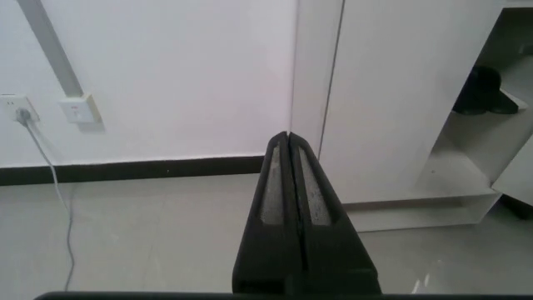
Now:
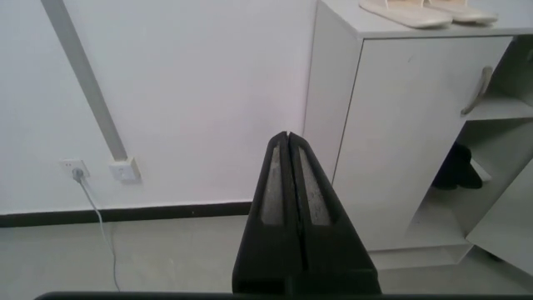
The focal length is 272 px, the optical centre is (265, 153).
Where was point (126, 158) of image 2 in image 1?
[81, 94]
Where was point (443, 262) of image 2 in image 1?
[462, 222]
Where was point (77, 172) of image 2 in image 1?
[22, 112]
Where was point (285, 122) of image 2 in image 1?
[270, 45]
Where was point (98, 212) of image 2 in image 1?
[54, 169]
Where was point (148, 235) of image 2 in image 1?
[113, 196]
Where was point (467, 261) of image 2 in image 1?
[489, 219]
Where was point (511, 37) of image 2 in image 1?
out of view
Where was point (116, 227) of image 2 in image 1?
[75, 189]
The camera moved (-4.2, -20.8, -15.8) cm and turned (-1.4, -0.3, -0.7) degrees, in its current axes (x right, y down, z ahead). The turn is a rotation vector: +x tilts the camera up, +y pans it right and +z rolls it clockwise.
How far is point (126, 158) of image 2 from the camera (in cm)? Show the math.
Same point in image 1: (81, 94)
Lens distortion: small
Corrected for the turn = (81, 94) rotated by (1.4, 0.3, 0.7) degrees = (83, 85)
Disparity in y = 85 - 158 = -73 px
Pixels from centre = 85 - 153 = -68 px
Depth = (focal length × move down - pixels from centre × move ahead) / disparity = (272 × (-20.8) - (-68) × (-15.8)) / (-73) = (-5657.6 - 1074.4) / (-73) = -6732 / (-73) = 92.2 cm
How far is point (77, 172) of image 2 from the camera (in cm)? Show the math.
Same point in image 1: (22, 112)
Lens distortion: small
Corrected for the turn = (22, 112) rotated by (1.4, 0.3, 0.7) degrees = (24, 102)
Disparity in y = 102 - 172 = -70 px
Pixels from centre = 102 - 153 = -51 px
Depth = (focal length × move down - pixels from centre × move ahead) / disparity = (272 × (-20.8) - (-51) × (-15.8)) / (-70) = (-5657.6 - 805.8) / (-70) = -6463.4 / (-70) = 92.3 cm
